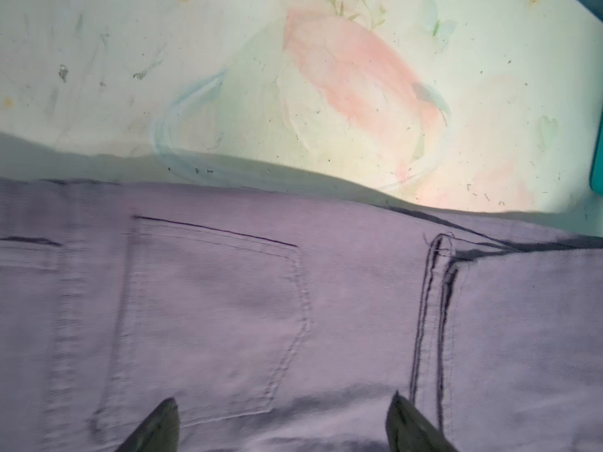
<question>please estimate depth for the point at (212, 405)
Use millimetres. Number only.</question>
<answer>165</answer>
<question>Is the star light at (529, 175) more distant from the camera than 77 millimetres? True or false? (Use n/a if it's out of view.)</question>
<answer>n/a</answer>
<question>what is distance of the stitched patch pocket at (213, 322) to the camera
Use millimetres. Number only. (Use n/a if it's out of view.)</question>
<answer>165</answer>
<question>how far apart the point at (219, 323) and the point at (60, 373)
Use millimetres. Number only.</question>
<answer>84</answer>
